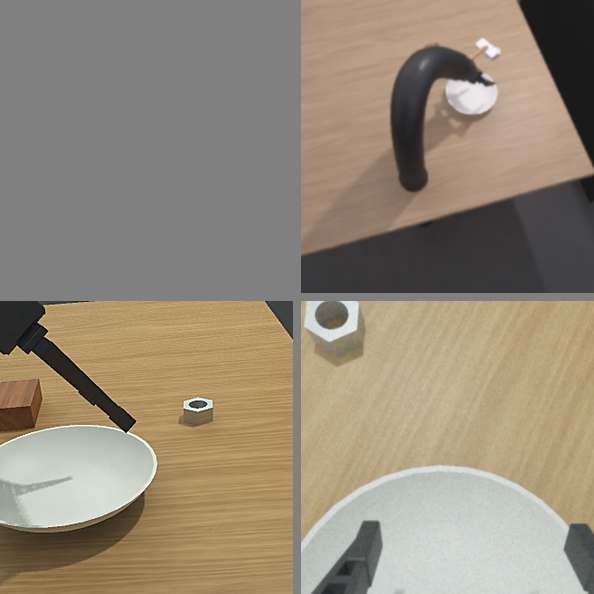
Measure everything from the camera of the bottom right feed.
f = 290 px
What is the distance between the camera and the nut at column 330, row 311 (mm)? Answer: 197
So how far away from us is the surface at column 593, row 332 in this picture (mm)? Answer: 215
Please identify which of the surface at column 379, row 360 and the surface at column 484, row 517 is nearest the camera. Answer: surface at column 484, row 517
